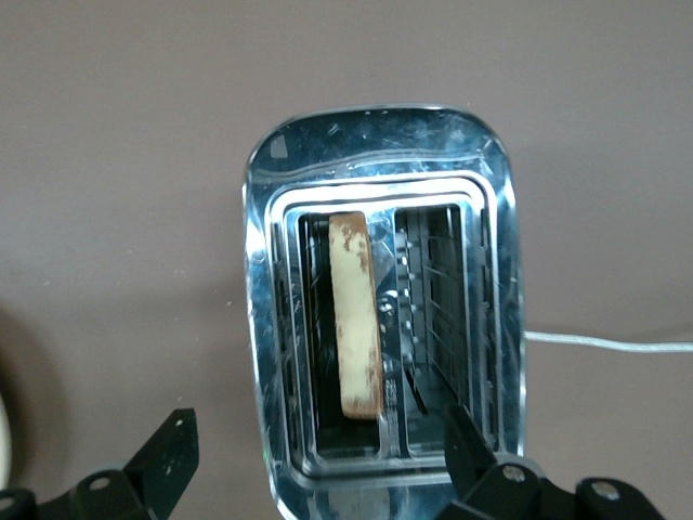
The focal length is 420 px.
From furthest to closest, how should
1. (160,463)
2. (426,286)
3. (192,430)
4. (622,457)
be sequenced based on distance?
1. (622,457)
2. (426,286)
3. (192,430)
4. (160,463)

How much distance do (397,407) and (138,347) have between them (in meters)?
0.293

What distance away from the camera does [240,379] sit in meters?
0.413

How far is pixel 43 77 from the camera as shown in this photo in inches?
15.52

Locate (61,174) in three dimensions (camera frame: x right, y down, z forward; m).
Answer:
(-0.277, -0.084, 0.400)

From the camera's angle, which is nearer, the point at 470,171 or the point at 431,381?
the point at 470,171

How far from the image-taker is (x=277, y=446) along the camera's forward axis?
0.775 ft

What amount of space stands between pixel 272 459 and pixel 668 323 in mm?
400

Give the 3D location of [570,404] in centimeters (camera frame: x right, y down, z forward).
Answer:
(22.0, 14.2, 41.4)

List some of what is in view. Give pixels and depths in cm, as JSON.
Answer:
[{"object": "toast", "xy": [356, 315], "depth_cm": 20.4}, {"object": "toaster", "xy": [381, 140], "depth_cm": 22.0}]

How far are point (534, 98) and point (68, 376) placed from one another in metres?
0.528

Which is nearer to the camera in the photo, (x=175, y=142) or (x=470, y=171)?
(x=470, y=171)

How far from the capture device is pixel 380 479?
234 millimetres

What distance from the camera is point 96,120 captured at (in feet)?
1.302

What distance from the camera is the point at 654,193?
400mm

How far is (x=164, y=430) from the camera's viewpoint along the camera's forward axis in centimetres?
13.1

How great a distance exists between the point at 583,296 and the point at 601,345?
52mm

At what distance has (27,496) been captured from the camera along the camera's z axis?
99mm
